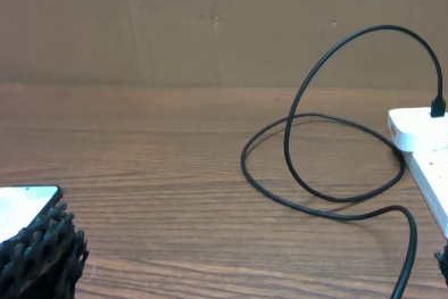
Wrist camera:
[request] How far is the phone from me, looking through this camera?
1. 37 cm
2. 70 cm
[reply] 1
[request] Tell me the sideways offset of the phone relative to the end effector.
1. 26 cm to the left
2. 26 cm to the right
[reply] 1
